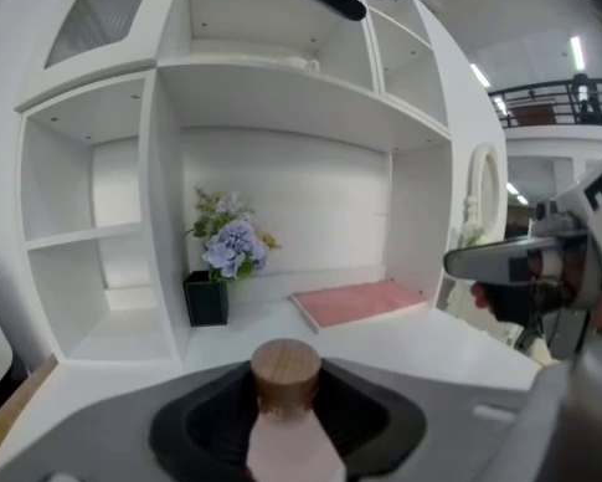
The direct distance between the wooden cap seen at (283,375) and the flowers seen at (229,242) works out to 10 inches.
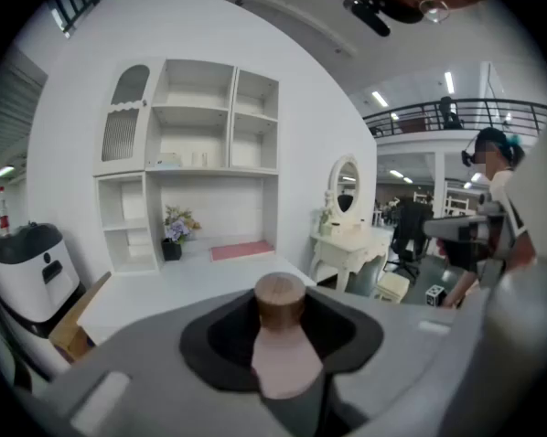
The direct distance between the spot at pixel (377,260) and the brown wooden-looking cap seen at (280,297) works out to 88 inches.
